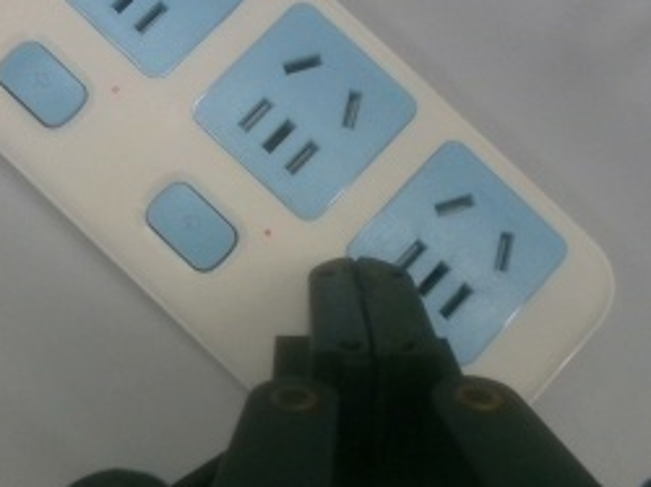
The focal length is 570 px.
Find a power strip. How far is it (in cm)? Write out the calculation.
Position in the image: (175, 84)
Edges: (110, 257), (343, 11)
Apparent span = √((343 − 110)² + (257 − 11)²) = 339 px
Actual span ≈ 6.9 cm
Depth = focal length × actual span ÷ apparent span = 570 × 6.9 ÷ 339 = 11.6 cm
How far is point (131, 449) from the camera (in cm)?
13.7
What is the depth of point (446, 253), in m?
0.11
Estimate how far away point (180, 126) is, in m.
0.11
